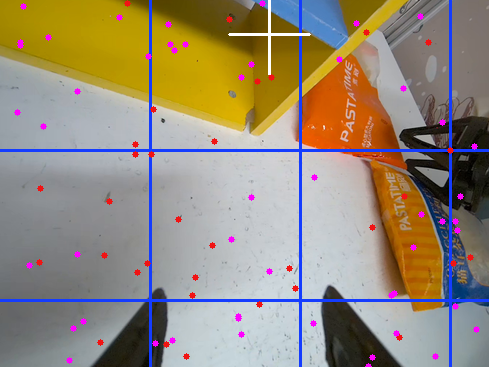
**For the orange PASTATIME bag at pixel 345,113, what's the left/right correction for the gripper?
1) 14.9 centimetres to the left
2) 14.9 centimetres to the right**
2

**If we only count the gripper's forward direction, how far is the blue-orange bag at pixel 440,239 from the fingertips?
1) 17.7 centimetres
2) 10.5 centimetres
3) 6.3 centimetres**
1

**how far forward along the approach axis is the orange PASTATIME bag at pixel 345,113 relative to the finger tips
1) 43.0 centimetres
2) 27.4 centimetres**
2

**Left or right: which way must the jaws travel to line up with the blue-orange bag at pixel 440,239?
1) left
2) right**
2

